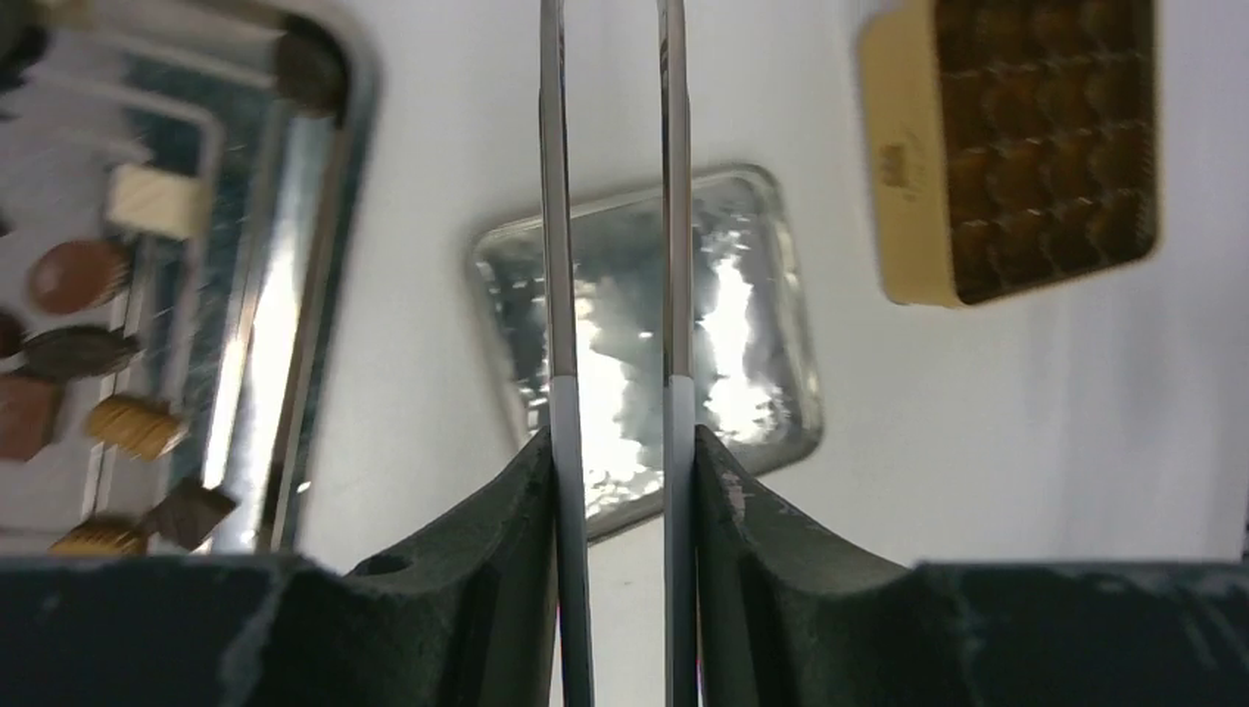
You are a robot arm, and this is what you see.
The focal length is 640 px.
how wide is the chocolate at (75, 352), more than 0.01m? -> Yes.
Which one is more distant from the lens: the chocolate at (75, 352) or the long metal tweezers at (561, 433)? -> chocolate
